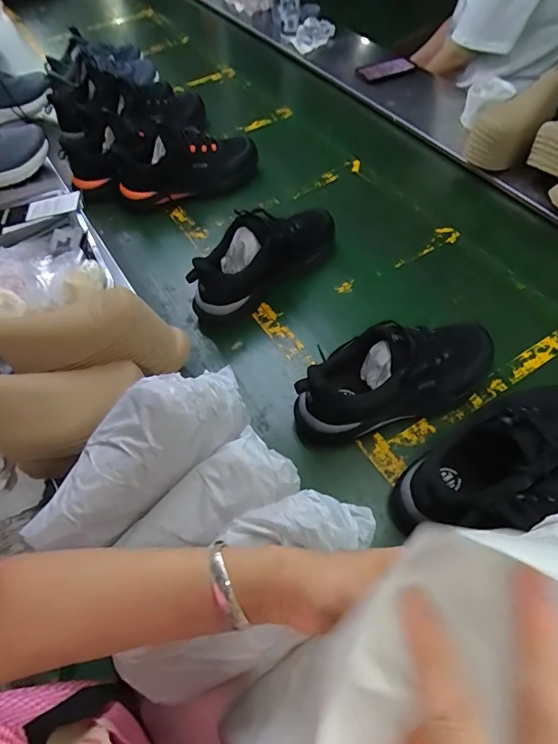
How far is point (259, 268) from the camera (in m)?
0.75
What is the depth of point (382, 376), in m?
0.60
